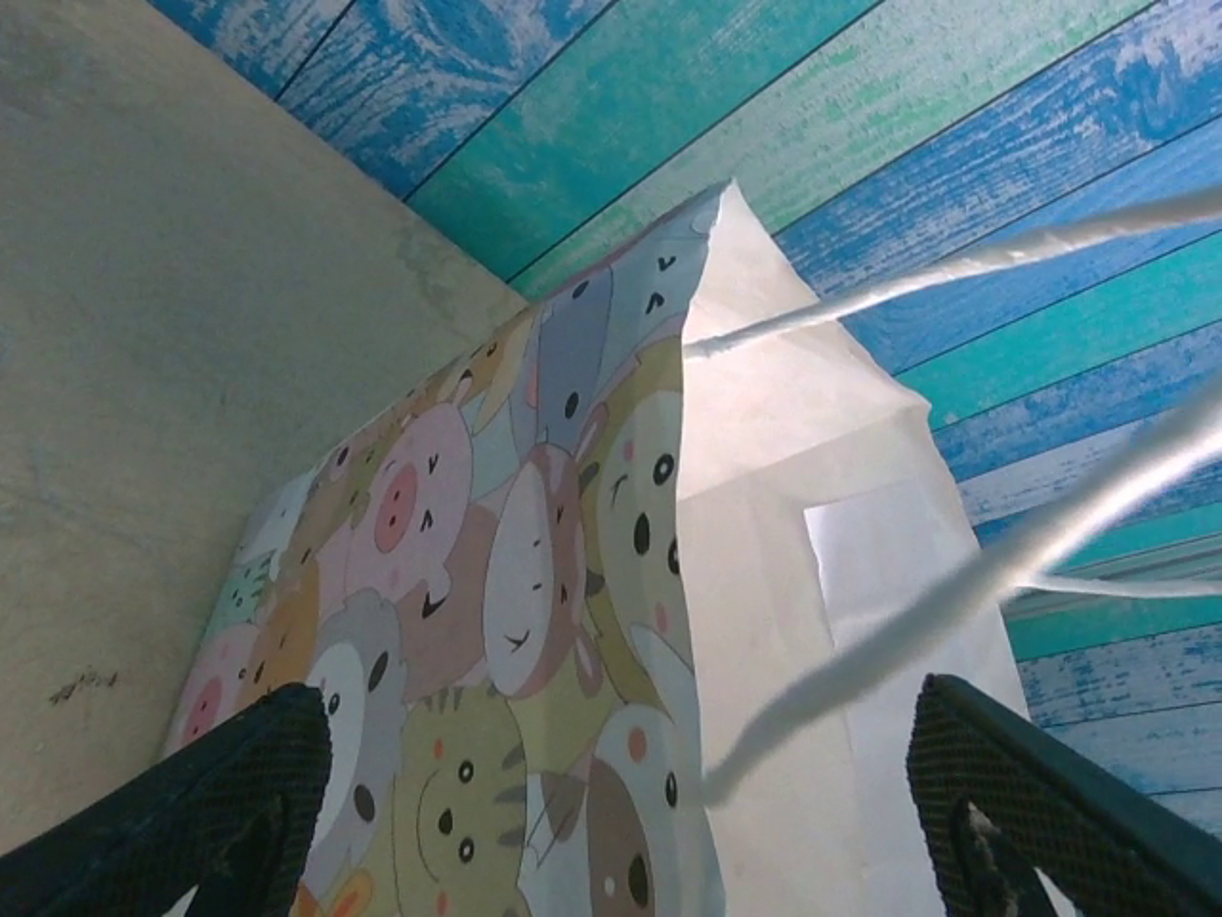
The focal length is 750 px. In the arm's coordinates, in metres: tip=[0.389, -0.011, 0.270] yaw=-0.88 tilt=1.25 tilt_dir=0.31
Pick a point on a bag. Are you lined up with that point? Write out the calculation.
Bag: at (493, 621)
Spot straight below the gripper: (20, 872)
Offset right in the picture: about 0.024 m
Offset up in the picture: about 0.036 m
Picture right, in the arm's axes = (cos(yaw), sin(yaw)) = (cos(-0.88), sin(-0.88)) = (0.637, -0.771)
Picture up, in the arm's axes = (-sin(yaw), cos(yaw)) = (0.771, 0.637)
Move = offset right * picture right + offset up * picture up = 0.024 * (0.637, -0.771) + 0.036 * (0.771, 0.637) = (0.043, 0.004) m
Goal = tip + move = (0.389, -0.011) + (0.043, 0.004) = (0.432, -0.007) m
Distance to move = sqrt(0.043^2 + 0.004^2) = 0.043 m
Lined up (within 0.02 m)? 0.043 >= 0.02, so no
